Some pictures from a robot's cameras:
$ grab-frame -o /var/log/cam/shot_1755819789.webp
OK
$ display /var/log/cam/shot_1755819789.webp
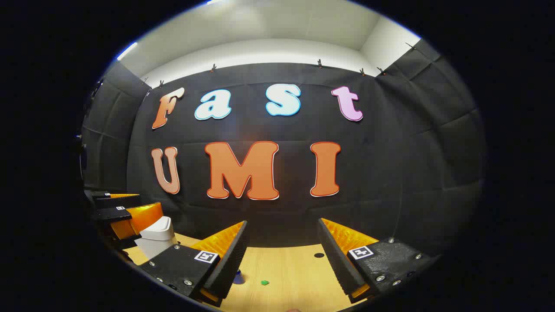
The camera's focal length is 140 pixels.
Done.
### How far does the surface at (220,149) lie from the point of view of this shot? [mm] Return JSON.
{"estimate_mm": 625}

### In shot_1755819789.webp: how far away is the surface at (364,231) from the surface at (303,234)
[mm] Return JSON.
{"estimate_mm": 396}

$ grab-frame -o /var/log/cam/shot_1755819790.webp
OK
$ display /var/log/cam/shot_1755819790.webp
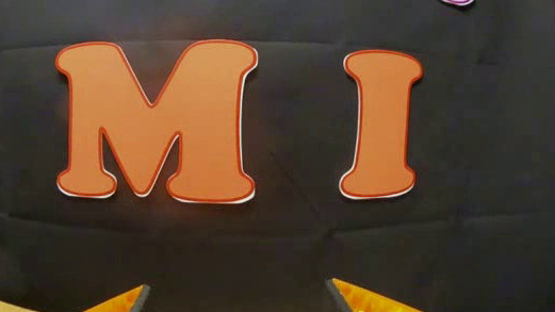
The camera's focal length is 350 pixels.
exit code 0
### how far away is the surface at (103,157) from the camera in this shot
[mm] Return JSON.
{"estimate_mm": 526}

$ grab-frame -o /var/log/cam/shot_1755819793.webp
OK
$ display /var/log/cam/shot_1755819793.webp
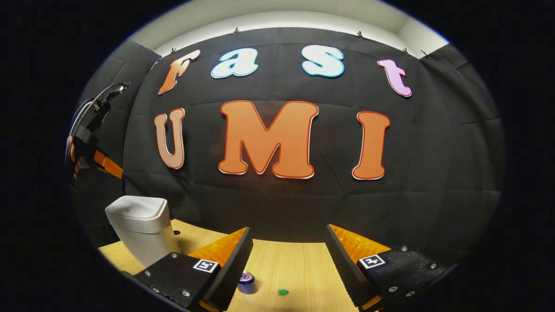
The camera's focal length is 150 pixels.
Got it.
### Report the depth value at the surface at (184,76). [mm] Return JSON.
{"estimate_mm": 564}

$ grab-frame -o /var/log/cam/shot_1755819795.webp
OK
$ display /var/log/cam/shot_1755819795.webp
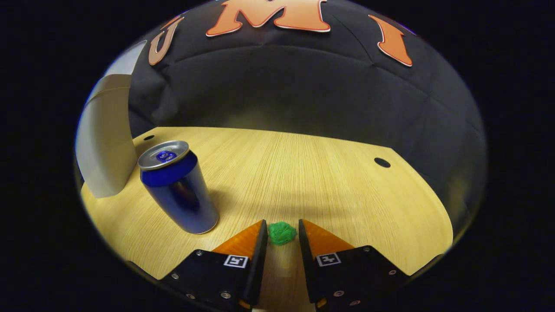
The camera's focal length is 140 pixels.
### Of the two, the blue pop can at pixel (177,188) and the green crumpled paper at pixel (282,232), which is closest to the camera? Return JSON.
{"estimate": "blue pop can"}

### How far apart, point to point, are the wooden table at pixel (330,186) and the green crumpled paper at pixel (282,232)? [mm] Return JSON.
{"estimate_mm": 137}

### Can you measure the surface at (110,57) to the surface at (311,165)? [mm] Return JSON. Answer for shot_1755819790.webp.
{"estimate_mm": 408}

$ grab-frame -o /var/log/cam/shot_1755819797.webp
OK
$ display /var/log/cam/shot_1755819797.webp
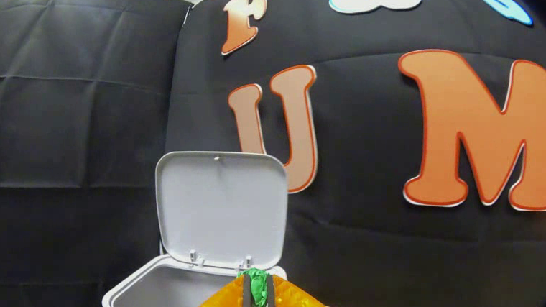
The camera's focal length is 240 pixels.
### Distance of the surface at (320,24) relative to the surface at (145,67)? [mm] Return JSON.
{"estimate_mm": 703}

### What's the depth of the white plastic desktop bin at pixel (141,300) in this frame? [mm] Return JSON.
{"estimate_mm": 210}

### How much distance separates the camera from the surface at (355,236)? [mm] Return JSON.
{"estimate_mm": 424}

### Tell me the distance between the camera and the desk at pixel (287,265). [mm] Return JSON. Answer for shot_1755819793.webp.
{"estimate_mm": 413}

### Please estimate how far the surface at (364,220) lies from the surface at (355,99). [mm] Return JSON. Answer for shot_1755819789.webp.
{"estimate_mm": 854}

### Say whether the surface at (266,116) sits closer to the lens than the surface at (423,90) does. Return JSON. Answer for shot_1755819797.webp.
{"estimate": false}

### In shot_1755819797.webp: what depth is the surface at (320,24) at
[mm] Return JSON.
{"estimate_mm": 471}

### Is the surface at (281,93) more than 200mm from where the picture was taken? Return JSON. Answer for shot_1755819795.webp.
{"estimate": true}

